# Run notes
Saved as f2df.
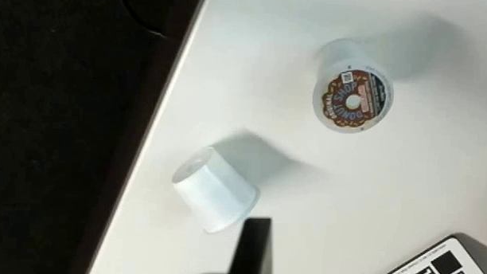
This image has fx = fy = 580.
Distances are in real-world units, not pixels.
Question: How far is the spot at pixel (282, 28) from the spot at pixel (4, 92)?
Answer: 45.4 in

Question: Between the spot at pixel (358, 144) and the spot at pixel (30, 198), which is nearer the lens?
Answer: the spot at pixel (358, 144)

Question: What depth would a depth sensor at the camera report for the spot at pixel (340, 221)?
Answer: 17.9 in

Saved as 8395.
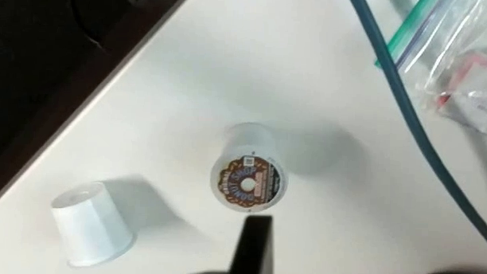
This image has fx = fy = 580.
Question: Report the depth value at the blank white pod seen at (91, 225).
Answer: 16.3 in

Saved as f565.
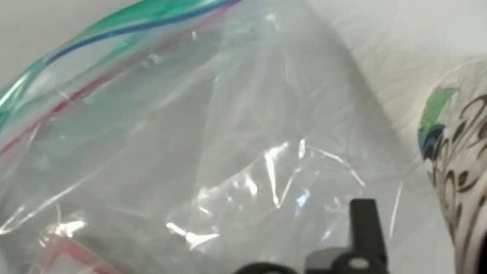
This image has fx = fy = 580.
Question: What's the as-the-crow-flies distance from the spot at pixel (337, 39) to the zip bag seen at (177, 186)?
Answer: 3.6 in

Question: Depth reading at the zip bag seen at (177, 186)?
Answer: 10.0 in

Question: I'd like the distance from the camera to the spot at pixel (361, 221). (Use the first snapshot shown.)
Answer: 17.8 in

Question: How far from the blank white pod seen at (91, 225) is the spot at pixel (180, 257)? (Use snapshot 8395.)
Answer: 3.1 in

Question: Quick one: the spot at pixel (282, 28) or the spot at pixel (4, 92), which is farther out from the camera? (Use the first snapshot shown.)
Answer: the spot at pixel (4, 92)

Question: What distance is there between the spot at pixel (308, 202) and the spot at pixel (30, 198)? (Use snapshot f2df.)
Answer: 48.5 in

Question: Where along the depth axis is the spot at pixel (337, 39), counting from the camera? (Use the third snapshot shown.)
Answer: 9.4 in

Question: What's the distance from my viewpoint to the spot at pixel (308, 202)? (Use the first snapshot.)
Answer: 17.5 in

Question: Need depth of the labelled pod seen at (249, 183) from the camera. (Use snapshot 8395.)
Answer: 14.6 in

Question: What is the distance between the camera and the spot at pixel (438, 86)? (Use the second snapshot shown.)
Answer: 15.0 in

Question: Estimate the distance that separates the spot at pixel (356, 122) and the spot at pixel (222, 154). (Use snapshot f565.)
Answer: 2.3 in

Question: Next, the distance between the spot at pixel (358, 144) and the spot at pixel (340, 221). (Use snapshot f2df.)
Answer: 2.8 in

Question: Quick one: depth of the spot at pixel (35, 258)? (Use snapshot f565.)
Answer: 10.2 in

